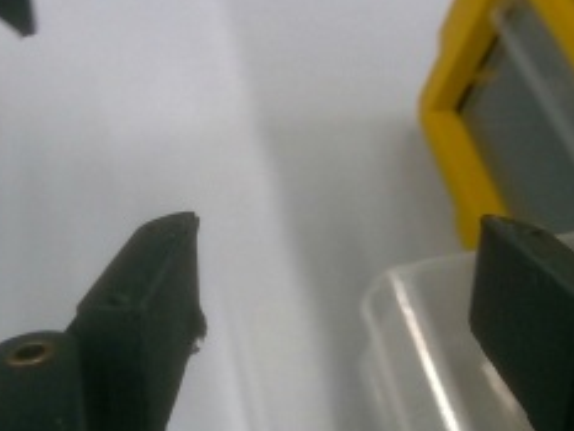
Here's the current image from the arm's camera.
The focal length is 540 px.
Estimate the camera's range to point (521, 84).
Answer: Approximately 24.1 centimetres.
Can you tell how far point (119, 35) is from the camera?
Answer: Somewhere near 32.8 centimetres.
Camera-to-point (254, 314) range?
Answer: Its depth is about 24.7 centimetres.
